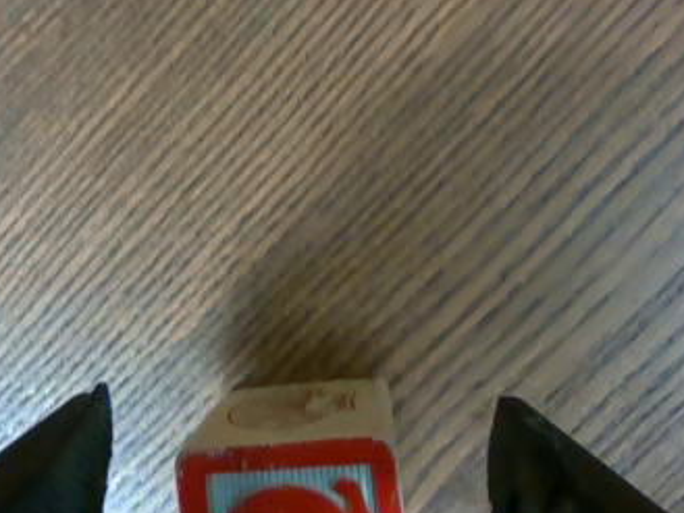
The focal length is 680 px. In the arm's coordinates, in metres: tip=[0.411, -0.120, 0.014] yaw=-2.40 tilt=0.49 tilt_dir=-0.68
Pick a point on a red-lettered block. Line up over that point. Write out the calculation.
Red-lettered block: pixel (290, 493)
Going straight down, the gripper lands at: (297, 428)
Gap right in the image: about 0.000 m
Gap up in the image: about -0.006 m
Image right, in the arm's axes = (cos(yaw), sin(yaw)) = (cos(-2.40), sin(-2.40)) = (-0.737, -0.675)
Image up, in the arm's axes = (-sin(yaw), cos(yaw)) = (0.675, -0.737)
Move = gap right * image right + gap up * image up = 0.000 * (-0.737, -0.675) + (-0.006) * (0.675, -0.737) = (-0.004, 0.004) m
Goal = tip + move = (0.411, -0.120) + (-0.004, 0.004) = (0.407, -0.116) m
Length of the move = sqrt((-0.004)^2 + 0.004^2) = 0.006 m
Lined up to begin with (within 0.02 m)? 0.006 < 0.02, so yes
